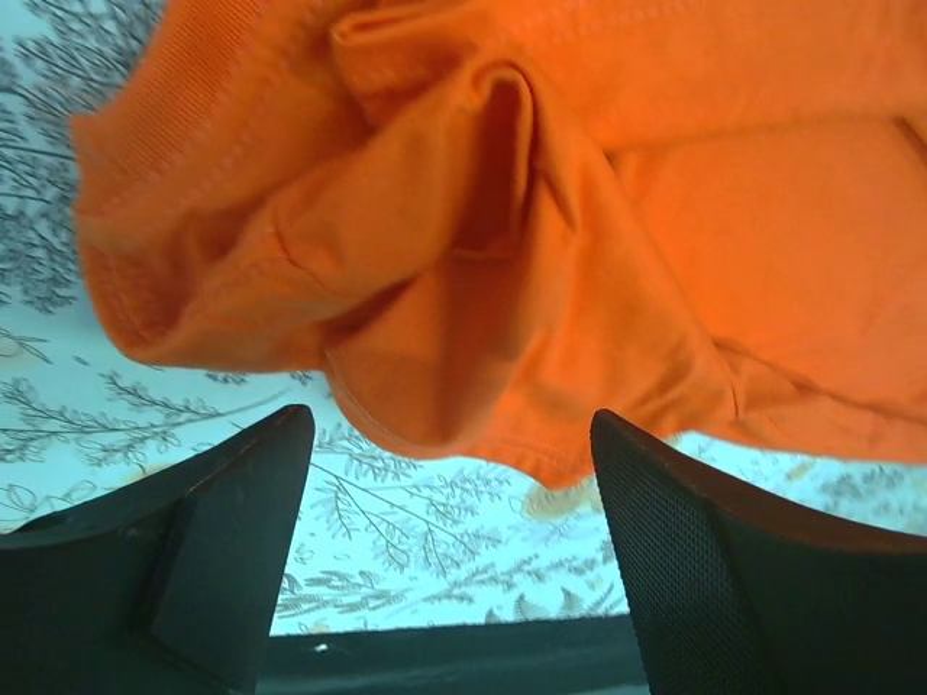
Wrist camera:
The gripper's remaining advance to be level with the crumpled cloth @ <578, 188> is 32 millimeters.
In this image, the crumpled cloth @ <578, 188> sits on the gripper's right.
